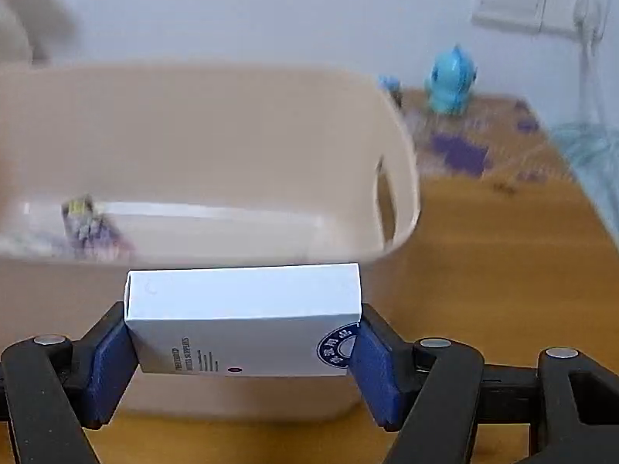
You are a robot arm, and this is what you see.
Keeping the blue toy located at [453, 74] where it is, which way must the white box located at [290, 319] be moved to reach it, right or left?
right
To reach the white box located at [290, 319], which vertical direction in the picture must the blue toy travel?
down
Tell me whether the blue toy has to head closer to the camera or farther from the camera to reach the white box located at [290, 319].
closer
